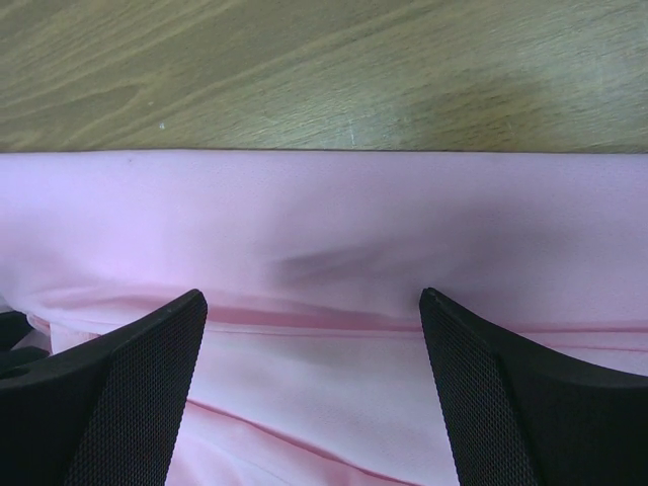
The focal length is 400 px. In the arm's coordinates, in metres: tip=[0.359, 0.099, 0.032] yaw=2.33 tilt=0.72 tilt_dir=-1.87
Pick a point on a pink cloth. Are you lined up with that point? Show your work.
Pink cloth: pixel (311, 250)
Where the gripper would land if lowered vertically: (329, 281)
Error right in the picture ≈ -0.008 m
Error up in the picture ≈ 0.013 m
Picture right, in the arm's axes = (cos(yaw), sin(yaw)) = (cos(2.33), sin(2.33)) = (-0.688, 0.725)
Picture up, in the arm's axes = (-sin(yaw), cos(yaw)) = (-0.725, -0.688)
Move = error right × picture right + error up × picture up = -0.008 × (-0.688, 0.725) + 0.013 × (-0.725, -0.688) = (-0.004, -0.015) m
Goal = tip + move = (0.359, 0.099) + (-0.004, -0.015) = (0.355, 0.084) m
Distance to move = √((-0.004)² + (-0.015)²) = 0.016 m
Lined up (within 0.02 m)? 0.016 < 0.02, so yes
